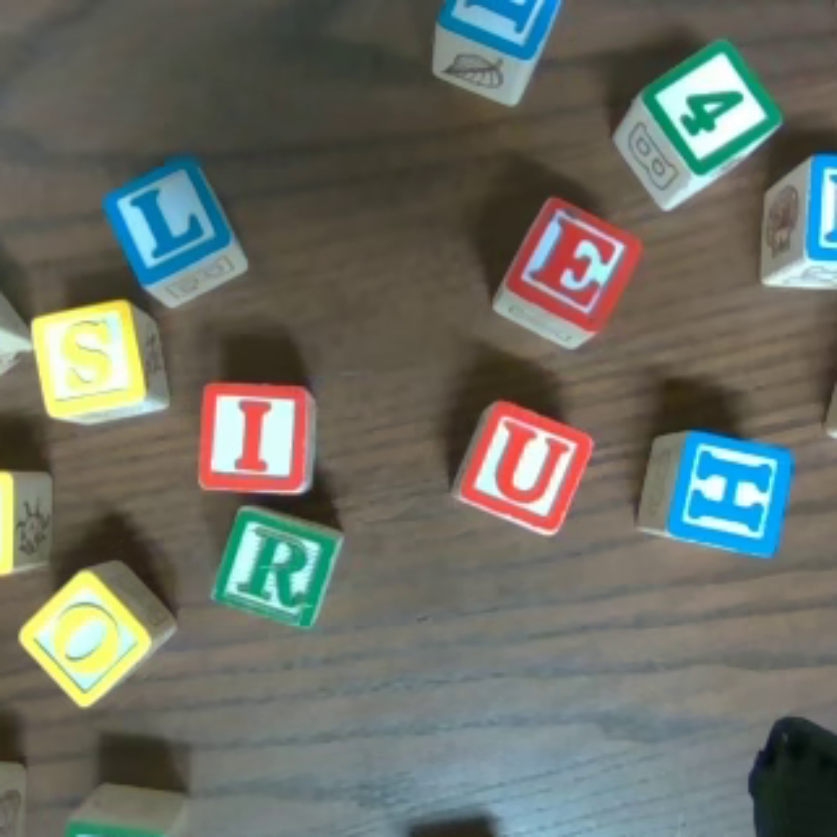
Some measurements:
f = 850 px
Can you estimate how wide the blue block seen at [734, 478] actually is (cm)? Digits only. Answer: 3.1
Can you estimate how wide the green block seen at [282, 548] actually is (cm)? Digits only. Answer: 3.0
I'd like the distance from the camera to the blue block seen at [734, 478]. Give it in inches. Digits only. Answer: 9.2
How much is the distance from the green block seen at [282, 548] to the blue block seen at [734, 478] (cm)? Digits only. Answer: 12.7
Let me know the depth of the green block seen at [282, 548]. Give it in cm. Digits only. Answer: 24.1
